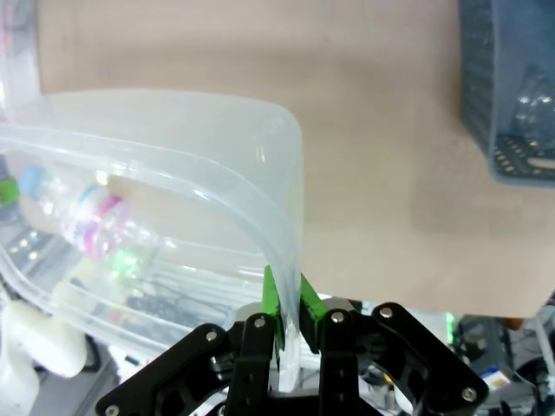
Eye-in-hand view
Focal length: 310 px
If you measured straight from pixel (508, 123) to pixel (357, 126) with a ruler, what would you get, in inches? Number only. 7.7
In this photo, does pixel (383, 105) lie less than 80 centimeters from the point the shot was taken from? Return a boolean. true
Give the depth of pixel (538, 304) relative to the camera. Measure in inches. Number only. 16.6
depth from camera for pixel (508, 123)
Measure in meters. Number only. 0.301
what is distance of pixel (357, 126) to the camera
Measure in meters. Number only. 0.358
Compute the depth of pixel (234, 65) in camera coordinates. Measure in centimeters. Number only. 35.1
